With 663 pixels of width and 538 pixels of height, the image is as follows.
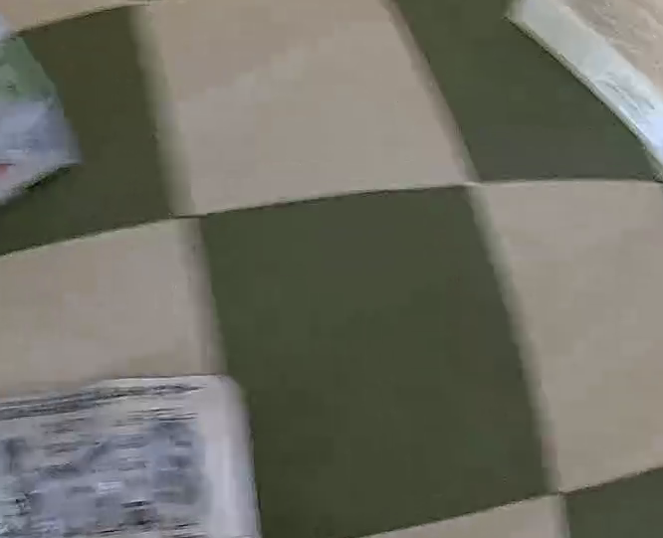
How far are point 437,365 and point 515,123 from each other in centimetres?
7.7

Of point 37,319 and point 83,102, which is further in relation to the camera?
point 83,102

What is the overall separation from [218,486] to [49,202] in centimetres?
7.7

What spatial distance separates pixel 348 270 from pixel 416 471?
46 millimetres

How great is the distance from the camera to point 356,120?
15.7 centimetres

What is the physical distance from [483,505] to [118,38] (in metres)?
0.15

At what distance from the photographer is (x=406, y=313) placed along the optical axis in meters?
0.14

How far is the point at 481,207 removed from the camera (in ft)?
0.50

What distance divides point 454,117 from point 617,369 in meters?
0.08

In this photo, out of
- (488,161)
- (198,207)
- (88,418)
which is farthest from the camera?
(488,161)

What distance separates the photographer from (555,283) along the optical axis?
0.490 feet

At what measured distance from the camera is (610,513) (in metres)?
0.13

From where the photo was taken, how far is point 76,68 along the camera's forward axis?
152 mm

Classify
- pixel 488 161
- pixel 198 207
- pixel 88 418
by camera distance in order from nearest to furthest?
1. pixel 88 418
2. pixel 198 207
3. pixel 488 161

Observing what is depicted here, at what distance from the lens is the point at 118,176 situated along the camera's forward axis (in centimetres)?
14.0

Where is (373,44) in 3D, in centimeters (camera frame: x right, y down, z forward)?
(1.5, -6.5, 17.0)

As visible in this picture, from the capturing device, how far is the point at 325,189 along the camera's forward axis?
0.15 m

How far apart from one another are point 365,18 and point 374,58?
0.02 meters

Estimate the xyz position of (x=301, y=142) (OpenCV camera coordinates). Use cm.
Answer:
(-0.6, -3.1, 15.1)

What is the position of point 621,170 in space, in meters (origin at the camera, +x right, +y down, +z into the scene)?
(0.088, -0.035, 0.171)

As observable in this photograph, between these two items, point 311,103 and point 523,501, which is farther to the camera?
point 311,103

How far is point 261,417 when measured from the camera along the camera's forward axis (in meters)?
0.12

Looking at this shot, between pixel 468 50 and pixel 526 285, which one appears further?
pixel 468 50
